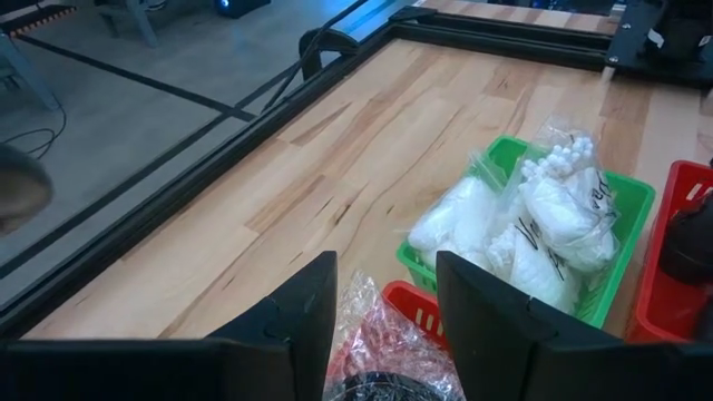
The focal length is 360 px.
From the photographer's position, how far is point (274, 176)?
0.38m

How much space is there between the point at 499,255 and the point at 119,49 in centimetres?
364.8

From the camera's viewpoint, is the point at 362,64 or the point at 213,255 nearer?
the point at 213,255

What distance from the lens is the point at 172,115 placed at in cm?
216.0

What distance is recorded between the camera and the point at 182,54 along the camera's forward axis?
2.75 meters

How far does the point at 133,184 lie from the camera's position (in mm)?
1742

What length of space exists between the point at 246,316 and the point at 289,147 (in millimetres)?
360

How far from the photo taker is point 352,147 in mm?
399

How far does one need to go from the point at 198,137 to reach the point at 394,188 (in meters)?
1.89

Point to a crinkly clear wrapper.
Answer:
[379, 345]

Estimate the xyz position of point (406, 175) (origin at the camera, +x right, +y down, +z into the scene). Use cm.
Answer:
(4.7, -2.8, 35.9)

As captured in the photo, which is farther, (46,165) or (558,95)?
(46,165)

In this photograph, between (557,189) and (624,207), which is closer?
(557,189)

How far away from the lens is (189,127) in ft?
6.75

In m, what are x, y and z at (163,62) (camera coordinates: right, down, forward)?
(-1.462, -1.054, 2.673)

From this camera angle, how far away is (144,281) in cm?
30.1

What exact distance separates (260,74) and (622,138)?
2.39 meters

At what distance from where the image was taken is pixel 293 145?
41.3 cm
